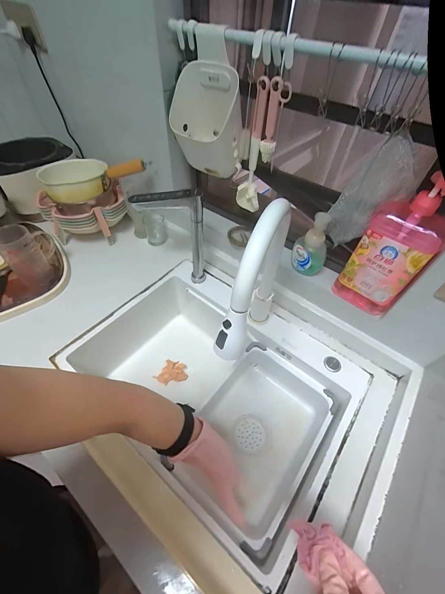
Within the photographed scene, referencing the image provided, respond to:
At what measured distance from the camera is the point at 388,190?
0.440 meters

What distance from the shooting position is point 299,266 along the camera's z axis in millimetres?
609

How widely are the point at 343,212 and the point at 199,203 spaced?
1.003 feet

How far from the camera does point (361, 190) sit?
0.480 m

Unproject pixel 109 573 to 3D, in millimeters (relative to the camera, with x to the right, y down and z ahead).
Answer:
(-229, 558, 514)

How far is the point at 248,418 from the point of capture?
0.663 metres

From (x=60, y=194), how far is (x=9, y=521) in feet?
2.405

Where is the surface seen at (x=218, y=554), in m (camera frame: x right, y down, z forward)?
(-0.007, 0.400, 0.396)

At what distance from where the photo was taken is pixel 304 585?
380mm

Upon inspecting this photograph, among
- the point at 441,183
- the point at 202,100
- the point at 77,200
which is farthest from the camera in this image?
the point at 77,200

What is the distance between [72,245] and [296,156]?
1.229 meters

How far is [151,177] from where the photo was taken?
0.734 m

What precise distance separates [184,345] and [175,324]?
0.264ft

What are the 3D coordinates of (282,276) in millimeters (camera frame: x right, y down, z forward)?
(156, -53, 662)

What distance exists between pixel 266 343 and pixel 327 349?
0.491ft

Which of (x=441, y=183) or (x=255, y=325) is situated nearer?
(x=441, y=183)

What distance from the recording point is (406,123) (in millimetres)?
372

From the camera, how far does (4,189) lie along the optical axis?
793 millimetres

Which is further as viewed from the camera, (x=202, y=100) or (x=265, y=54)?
(x=202, y=100)

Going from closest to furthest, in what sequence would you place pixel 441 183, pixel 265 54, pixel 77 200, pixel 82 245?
pixel 441 183, pixel 265 54, pixel 77 200, pixel 82 245

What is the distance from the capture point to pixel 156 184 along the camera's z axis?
77.0cm

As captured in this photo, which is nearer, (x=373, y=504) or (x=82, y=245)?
(x=373, y=504)

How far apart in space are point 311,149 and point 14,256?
1489 millimetres
